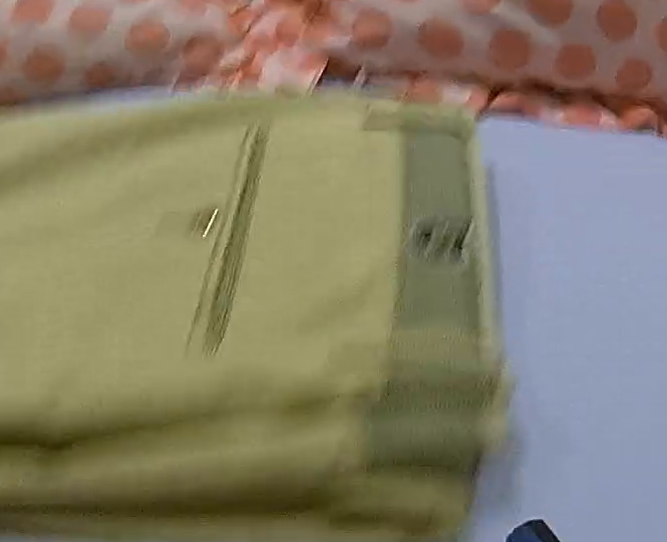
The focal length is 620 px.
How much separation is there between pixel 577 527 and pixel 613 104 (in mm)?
311

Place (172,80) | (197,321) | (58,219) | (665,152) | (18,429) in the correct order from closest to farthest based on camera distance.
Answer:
(18,429) < (197,321) < (58,219) < (665,152) < (172,80)

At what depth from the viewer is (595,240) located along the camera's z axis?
0.273m

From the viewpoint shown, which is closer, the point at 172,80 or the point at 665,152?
the point at 665,152

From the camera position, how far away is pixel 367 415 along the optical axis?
0.159 meters

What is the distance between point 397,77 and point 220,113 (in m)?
0.147

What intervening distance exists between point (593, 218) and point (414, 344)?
0.470 ft

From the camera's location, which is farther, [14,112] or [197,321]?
[14,112]

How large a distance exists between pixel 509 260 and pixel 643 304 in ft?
0.205

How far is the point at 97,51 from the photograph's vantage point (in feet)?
1.235

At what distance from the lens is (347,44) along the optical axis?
0.387m

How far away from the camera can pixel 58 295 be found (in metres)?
0.214

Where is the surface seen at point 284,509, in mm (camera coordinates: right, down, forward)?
(-13, 65, 160)

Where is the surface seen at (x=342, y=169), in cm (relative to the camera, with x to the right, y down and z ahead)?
(0.4, -4.4, 26.6)

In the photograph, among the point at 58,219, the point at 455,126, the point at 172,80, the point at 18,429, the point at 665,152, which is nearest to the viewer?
the point at 18,429

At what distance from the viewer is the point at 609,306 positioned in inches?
9.42

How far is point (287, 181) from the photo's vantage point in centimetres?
26.2

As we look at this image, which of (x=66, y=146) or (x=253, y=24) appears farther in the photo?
(x=253, y=24)

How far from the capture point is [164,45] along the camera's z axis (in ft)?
1.276

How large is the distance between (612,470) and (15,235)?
25.1cm

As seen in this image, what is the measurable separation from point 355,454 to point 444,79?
0.296m

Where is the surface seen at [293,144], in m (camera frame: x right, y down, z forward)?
(-0.018, -0.059, 0.281)

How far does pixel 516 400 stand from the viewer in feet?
0.664
